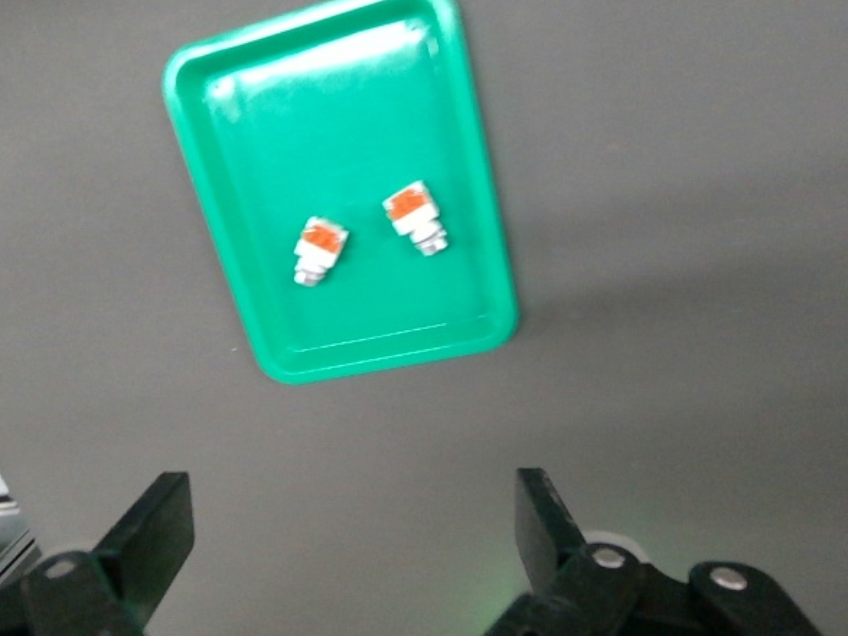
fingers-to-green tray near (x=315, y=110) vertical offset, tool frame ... Up by 20.1 cm
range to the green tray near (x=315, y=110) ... 51.2 cm
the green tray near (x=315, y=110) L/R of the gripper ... Left
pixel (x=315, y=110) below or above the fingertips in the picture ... Above
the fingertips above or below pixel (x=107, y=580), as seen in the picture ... Above
